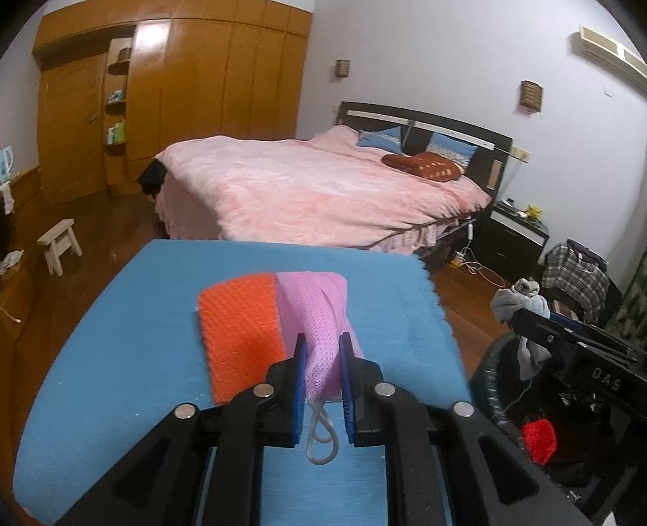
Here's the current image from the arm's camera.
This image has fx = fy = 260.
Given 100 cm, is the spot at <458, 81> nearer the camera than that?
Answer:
No
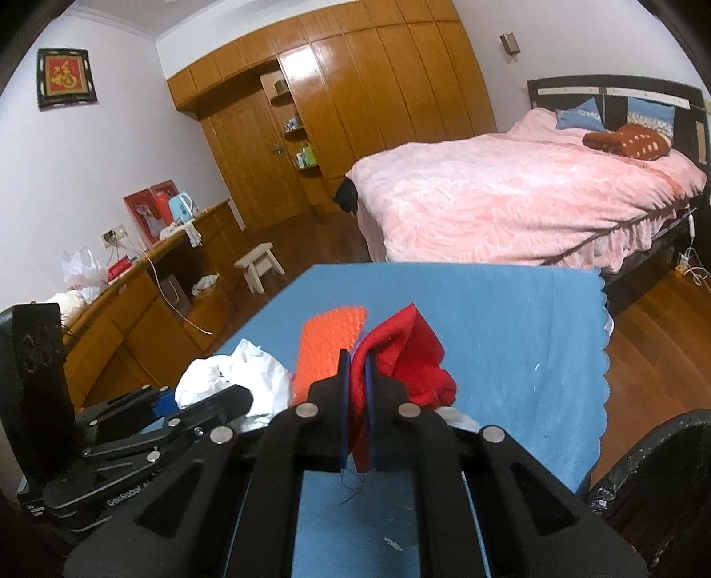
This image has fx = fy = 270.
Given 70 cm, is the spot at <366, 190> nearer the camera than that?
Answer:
No
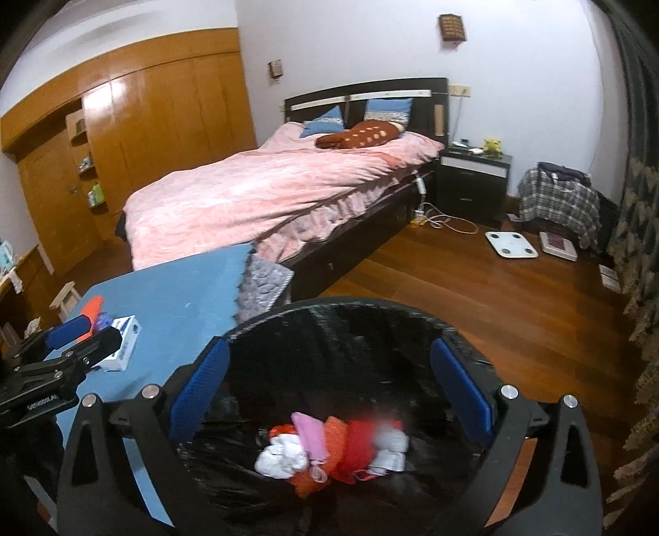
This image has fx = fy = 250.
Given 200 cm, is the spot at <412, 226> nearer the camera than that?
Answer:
Yes
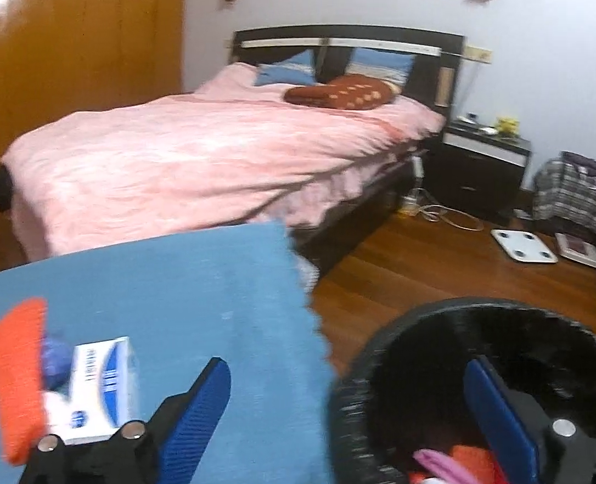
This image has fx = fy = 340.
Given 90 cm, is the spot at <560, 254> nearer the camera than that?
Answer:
No
